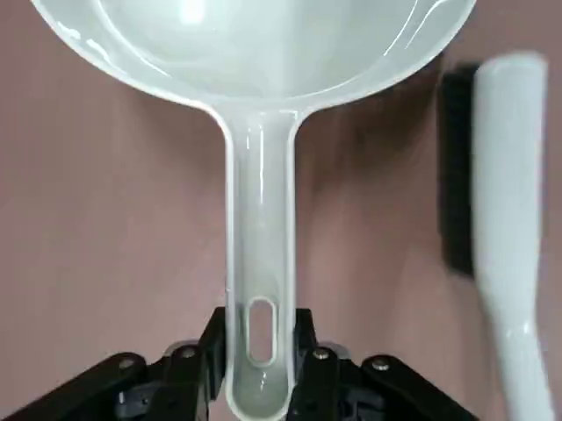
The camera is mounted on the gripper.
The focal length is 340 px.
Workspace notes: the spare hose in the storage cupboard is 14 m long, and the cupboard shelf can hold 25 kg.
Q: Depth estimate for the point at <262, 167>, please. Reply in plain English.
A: The distance between the lens and the point at <262, 167> is 15.0 centimetres.
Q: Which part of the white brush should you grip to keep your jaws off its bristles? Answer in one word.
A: Handle
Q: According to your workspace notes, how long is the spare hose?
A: The spare hose is 14 m long.
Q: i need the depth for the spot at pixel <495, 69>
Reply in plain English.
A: Seen from the camera, the spot at pixel <495, 69> lies at a depth of 18.6 centimetres.
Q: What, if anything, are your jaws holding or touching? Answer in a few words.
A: The white scoop-like object's handle
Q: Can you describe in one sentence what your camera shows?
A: A glossy white scoop-like object with a slotted handle sits between two black gripper jaws, with a white brush with dark bristles to the right, over a plain pinkish-brown surface.
